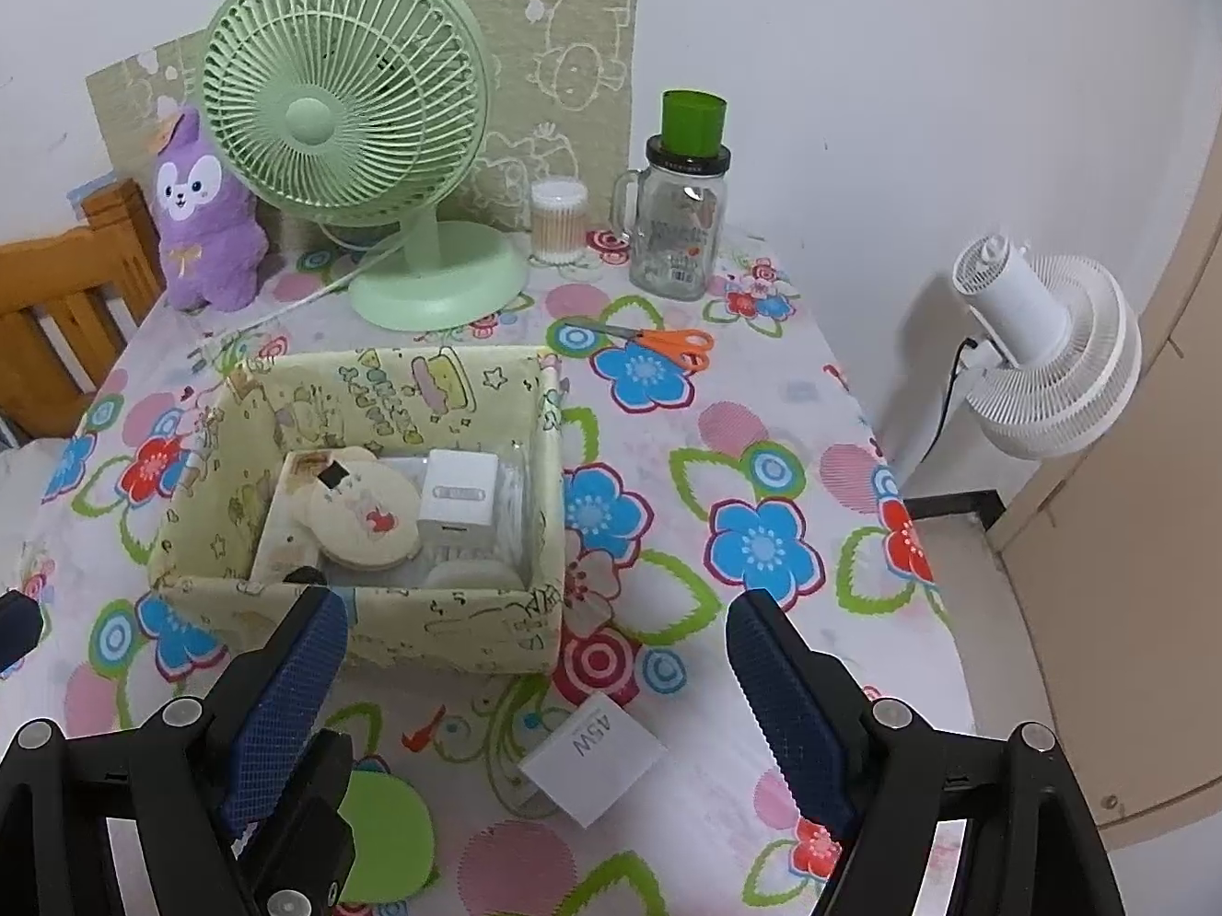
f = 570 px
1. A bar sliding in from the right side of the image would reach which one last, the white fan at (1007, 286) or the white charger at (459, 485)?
The white charger.
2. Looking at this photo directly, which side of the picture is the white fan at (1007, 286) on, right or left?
Right.
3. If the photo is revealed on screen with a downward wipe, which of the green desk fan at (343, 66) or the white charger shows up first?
The green desk fan.
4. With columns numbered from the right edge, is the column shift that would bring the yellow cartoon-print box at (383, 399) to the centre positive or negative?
Negative.
